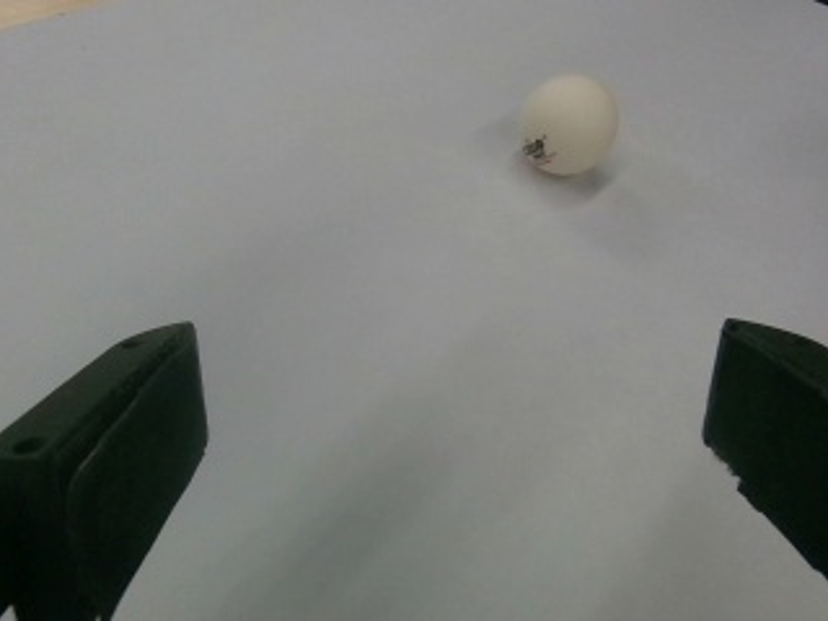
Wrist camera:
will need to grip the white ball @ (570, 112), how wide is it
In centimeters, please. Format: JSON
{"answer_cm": 4}
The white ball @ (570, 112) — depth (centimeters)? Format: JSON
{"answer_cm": 22}
